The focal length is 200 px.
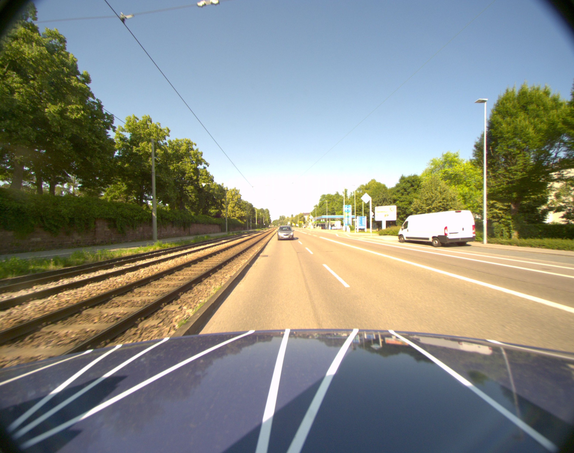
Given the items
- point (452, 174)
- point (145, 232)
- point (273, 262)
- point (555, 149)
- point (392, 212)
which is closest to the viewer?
point (273, 262)

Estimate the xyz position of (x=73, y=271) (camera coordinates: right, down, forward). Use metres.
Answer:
(-7.84, 1.55, 7.37)

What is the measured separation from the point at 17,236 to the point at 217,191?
3604cm

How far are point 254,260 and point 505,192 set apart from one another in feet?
56.2

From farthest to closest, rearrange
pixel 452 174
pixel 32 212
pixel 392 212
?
pixel 452 174 → pixel 392 212 → pixel 32 212

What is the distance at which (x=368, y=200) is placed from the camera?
4177 cm

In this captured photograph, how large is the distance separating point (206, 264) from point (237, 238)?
19.1 metres

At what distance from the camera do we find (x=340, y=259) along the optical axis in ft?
31.6

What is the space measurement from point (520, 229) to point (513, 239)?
39.8 inches

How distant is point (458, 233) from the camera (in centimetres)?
1345

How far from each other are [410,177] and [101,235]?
45.8 m

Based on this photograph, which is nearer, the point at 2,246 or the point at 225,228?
the point at 2,246

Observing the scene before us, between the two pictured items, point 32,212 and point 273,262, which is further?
point 32,212

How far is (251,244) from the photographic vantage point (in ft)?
62.1

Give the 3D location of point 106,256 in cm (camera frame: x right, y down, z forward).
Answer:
(-897, 137, 994)

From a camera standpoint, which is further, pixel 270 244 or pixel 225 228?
pixel 225 228

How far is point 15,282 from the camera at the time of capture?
5874 mm

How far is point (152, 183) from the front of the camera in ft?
80.0

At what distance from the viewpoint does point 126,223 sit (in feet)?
55.4

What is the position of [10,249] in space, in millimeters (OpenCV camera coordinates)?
(-14070, 1045, 10218)

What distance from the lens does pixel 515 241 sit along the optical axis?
13.4 m

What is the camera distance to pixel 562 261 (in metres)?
8.84

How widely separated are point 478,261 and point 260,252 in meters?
10.6
